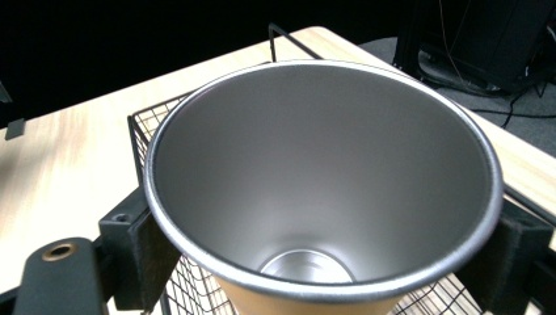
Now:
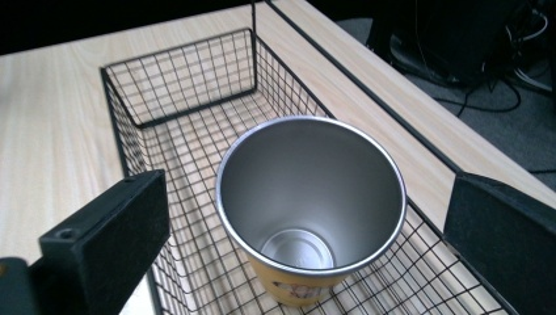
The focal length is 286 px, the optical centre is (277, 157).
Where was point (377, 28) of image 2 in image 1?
[402, 44]
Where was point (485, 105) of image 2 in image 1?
[536, 112]
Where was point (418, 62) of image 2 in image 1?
[451, 74]
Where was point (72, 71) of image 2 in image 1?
[109, 119]
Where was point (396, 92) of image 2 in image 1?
hidden
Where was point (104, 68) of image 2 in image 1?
[132, 117]
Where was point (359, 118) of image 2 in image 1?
hidden
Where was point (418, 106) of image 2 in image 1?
hidden
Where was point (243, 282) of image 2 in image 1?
out of view
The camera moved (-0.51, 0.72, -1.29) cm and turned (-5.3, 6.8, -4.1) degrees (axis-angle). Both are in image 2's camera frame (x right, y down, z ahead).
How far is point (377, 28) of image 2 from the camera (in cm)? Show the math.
Match in image 1: (402, 44)
Lens distortion: small
With the camera's turn undone = (402, 44) rotated by (5.3, -6.8, 4.1) degrees = (376, 26)
Shift in y = 26 − 28 = -2 px, too small to triangulate
Depth ≈ 128.6 cm
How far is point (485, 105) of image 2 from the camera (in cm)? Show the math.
Match in image 1: (536, 112)
Lens distortion: small
With the camera's turn undone = (536, 112) rotated by (5.3, -6.8, 4.1) degrees = (486, 106)
Shift in x = 486 − 485 = 1 px, too small to triangulate
Depth ≈ 133.0 cm
